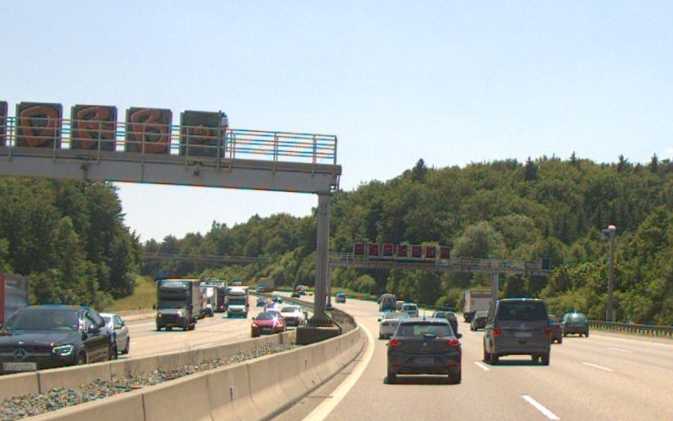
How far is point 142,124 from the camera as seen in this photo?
4923 cm

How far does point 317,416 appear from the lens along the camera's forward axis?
20.5 m

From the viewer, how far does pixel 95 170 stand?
48329 millimetres

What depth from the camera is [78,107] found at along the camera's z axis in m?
49.5

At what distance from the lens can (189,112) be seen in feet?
162

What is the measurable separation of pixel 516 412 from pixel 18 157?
31.0 metres

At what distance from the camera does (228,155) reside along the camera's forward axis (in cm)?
4909

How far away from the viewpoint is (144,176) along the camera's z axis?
158 ft

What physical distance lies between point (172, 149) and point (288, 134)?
4.26m

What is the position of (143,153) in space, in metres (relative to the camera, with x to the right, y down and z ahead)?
(-6.72, -1.88, 48.99)

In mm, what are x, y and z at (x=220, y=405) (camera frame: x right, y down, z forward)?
(-1371, 2195, 16206)

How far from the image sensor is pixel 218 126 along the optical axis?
162 feet

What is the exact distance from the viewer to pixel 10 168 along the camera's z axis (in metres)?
48.4

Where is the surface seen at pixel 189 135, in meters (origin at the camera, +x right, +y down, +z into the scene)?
(-5.03, -2.42, 48.20)
